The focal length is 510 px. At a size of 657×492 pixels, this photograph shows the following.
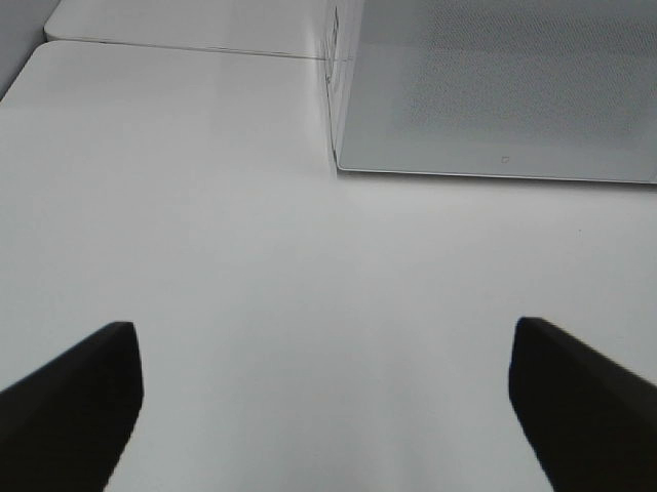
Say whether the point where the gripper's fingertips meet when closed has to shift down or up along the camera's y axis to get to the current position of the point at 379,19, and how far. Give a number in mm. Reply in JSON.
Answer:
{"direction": "up", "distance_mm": 190}

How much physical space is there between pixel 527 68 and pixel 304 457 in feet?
1.164

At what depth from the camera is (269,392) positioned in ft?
1.215

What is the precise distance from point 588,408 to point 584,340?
1.242 ft

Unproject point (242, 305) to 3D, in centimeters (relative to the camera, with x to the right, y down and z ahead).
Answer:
(-6.9, 6.8, 41.8)

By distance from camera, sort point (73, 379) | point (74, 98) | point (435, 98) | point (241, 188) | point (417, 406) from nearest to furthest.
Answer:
point (73, 379) < point (417, 406) < point (435, 98) < point (241, 188) < point (74, 98)

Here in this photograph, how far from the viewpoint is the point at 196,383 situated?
1.211 ft

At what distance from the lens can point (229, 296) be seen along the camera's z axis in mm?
423

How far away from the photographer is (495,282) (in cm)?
45.7

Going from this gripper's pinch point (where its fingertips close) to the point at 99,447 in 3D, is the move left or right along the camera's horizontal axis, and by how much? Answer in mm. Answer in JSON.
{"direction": "left", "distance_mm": 44}

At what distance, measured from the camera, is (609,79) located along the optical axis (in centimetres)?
44.3

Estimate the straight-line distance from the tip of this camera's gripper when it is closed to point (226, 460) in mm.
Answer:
256

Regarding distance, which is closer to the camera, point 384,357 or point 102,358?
point 102,358

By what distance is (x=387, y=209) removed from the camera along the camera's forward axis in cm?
50.8

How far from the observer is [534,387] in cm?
11.0

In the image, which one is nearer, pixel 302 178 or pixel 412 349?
pixel 412 349

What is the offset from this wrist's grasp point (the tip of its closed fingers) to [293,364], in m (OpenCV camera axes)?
(-0.025, 0.076, 0.266)

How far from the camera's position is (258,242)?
1.532ft

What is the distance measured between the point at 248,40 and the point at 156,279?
16.50 inches

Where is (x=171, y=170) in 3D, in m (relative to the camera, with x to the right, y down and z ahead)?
(-0.158, -0.055, 0.521)

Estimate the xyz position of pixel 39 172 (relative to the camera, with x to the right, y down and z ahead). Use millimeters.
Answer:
(-281, -50, 501)

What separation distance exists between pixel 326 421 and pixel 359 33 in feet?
0.988

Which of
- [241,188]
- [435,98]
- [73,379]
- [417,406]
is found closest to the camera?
[73,379]

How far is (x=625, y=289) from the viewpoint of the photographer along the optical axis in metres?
0.466

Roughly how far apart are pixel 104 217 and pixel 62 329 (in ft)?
0.388

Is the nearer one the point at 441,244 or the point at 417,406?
the point at 417,406

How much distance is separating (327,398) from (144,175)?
29.2cm
